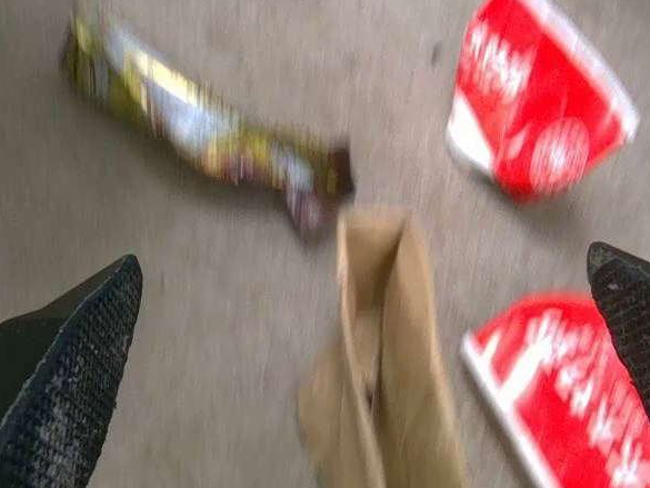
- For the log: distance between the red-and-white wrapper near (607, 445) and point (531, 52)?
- 222 millimetres
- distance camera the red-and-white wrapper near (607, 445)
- 312 millimetres
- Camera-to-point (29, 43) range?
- 355 millimetres
